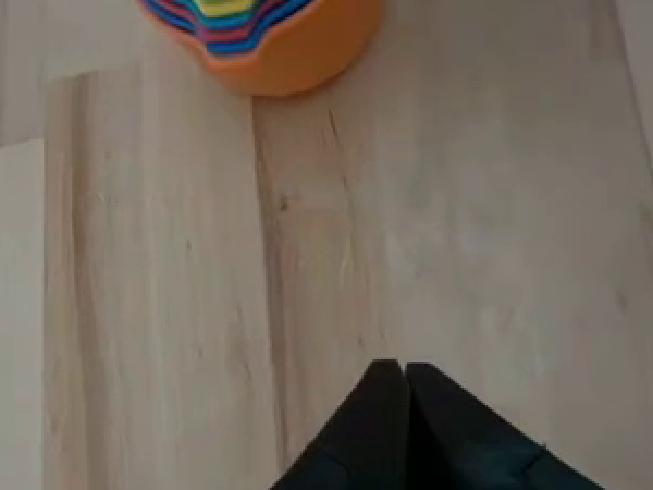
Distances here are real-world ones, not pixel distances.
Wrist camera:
Operator: What distance is there between the spot at pixel [59, 109] and the spot at pixel [247, 275]? Tell me briefly.
Robot: roughly 0.116 metres
Operator: Can you see whether the spot at pixel [59, 109] or the spot at pixel [247, 275] is farther from the camera? Answer in a sentence.
Robot: My answer is the spot at pixel [59, 109].
Operator: Estimate the camera's range to the spot at pixel [569, 83]. Tell me briefly.
Robot: About 0.250 metres from the camera.
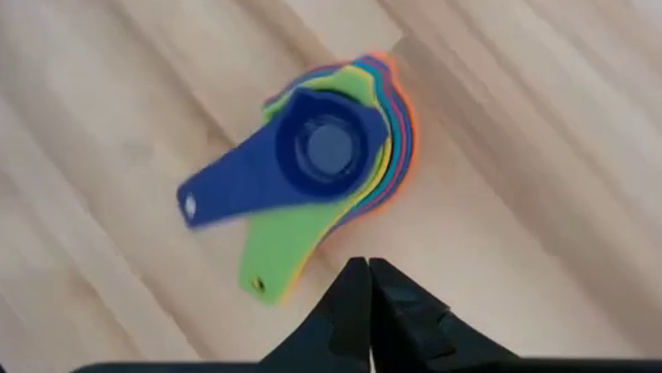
Operator: What distance is there between the spot at pixel [504, 143] and the spot at pixel [638, 4]? Tell me briefly.
Robot: roughly 0.096 metres
Operator: Can you see whether the spot at pixel [339, 100] or the spot at pixel [504, 143] is farther from the camera? Answer in a sentence.
Robot: My answer is the spot at pixel [504, 143].
Operator: Estimate the camera's range to the spot at pixel [318, 25]. Tell me briefly.
Robot: About 0.273 metres from the camera.
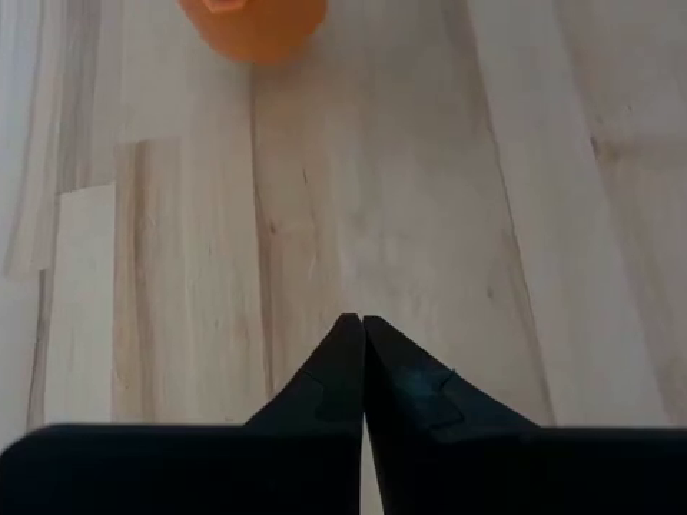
Operator: What distance is there between the spot at pixel [385, 75] and the spot at pixel [544, 186]? Tell me briefly.
Robot: roughly 0.112 metres
Operator: Can you see whether the spot at pixel [385, 75] or the spot at pixel [669, 308] is farther from the camera? Answer in a sentence.
Robot: My answer is the spot at pixel [385, 75].
Operator: Estimate the camera's range to the spot at pixel [557, 291]. Tell me briefly.
Robot: About 0.231 metres from the camera.
